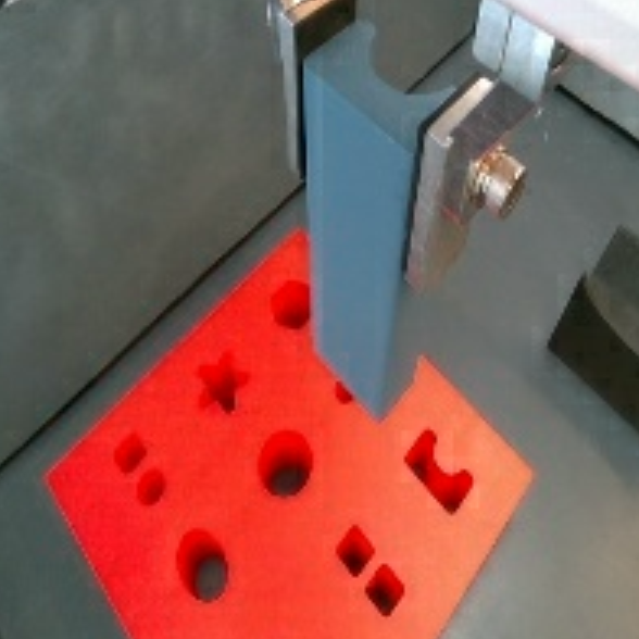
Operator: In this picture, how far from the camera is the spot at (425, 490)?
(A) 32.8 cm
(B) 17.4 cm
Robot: A
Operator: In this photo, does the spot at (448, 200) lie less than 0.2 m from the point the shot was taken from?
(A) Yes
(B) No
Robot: A
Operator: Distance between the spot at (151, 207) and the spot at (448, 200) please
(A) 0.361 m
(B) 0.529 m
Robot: A
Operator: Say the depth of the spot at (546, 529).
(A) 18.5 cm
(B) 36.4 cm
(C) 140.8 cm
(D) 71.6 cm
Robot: B
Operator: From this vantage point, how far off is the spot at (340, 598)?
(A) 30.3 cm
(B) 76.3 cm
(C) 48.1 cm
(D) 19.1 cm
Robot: A
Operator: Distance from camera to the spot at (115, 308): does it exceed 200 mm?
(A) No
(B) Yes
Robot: B
